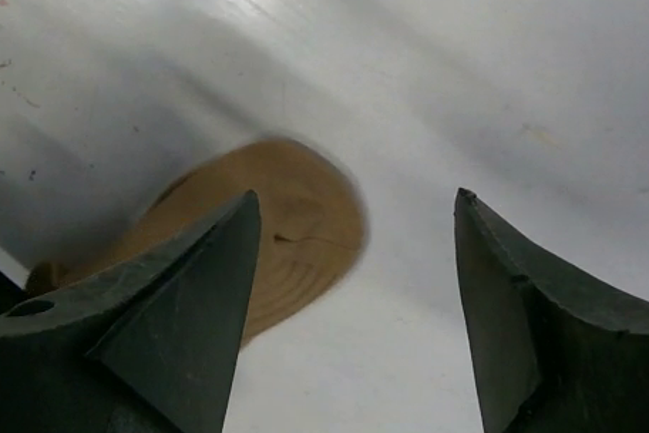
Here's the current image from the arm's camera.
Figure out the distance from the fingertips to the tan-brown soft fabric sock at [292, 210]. 3.3 inches
